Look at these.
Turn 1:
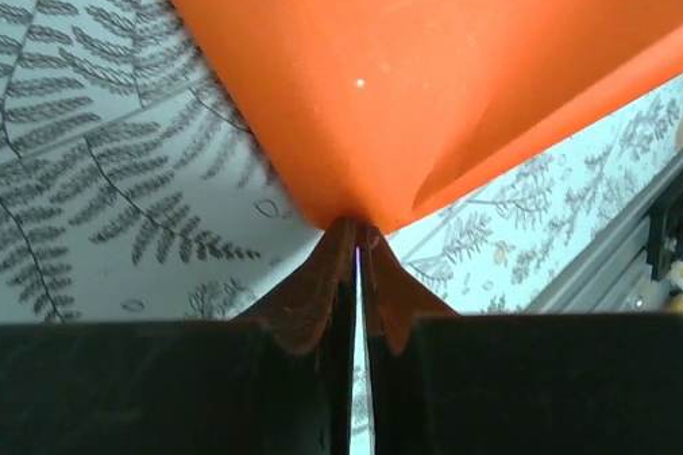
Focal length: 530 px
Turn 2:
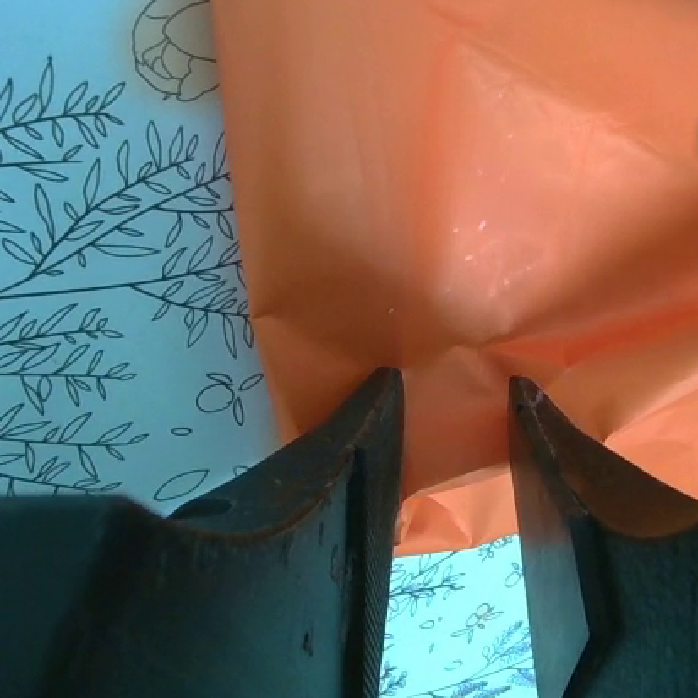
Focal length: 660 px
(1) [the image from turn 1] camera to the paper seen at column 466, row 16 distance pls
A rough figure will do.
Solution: 165 millimeters
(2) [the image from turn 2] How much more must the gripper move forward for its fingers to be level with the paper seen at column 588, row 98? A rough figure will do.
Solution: 51 millimeters
